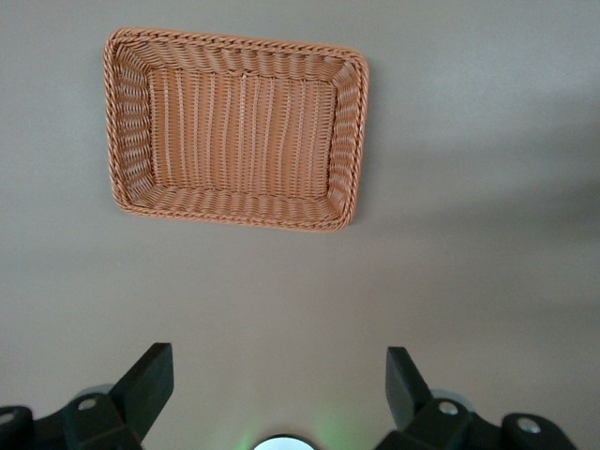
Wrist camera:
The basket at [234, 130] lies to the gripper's left.
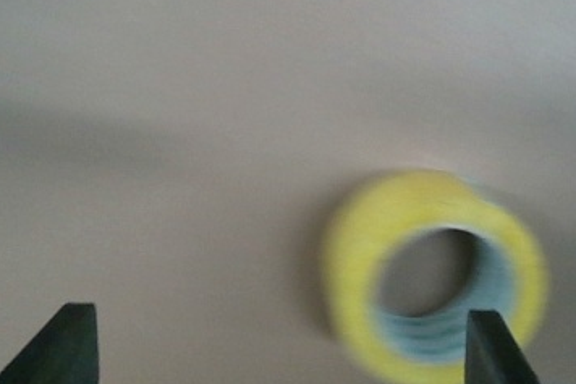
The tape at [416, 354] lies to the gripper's right.
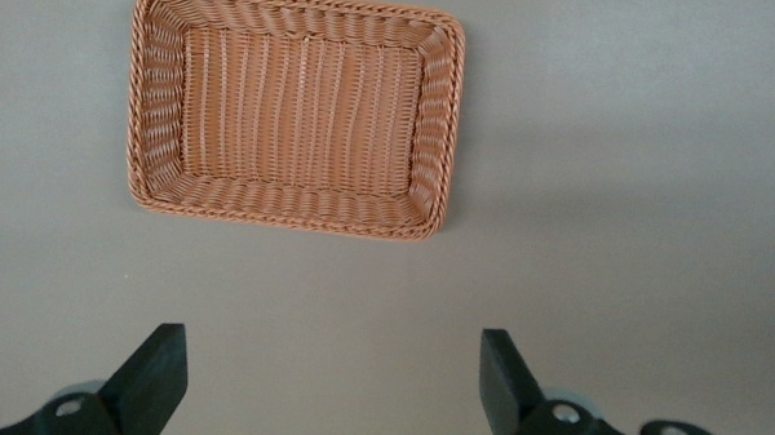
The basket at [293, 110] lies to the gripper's left.
